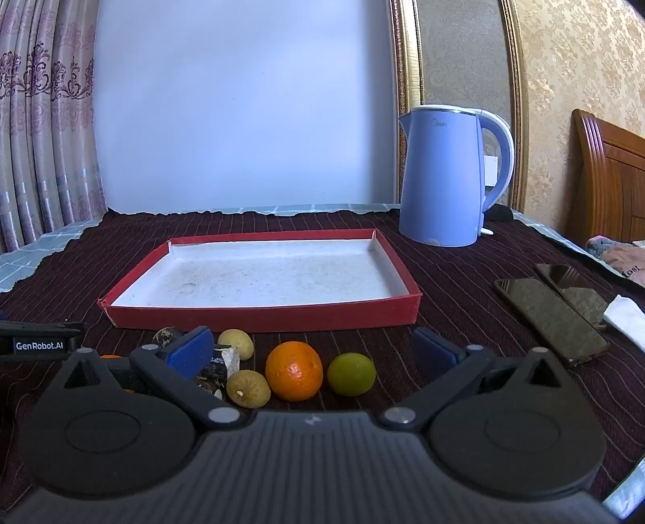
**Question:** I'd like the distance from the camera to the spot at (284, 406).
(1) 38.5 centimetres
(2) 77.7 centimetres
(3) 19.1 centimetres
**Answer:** (3) 19.1 centimetres

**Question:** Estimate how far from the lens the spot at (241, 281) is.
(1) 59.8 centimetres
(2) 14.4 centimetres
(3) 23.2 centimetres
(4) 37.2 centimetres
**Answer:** (4) 37.2 centimetres

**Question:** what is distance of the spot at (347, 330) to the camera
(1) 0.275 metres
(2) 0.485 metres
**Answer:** (1) 0.275 metres

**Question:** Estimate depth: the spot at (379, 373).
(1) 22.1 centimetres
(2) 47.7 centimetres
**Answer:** (1) 22.1 centimetres

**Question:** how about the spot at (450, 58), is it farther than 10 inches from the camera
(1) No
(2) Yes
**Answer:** (2) Yes

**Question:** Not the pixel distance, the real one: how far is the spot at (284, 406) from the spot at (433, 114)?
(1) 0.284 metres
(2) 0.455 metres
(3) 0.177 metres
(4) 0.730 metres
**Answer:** (2) 0.455 metres

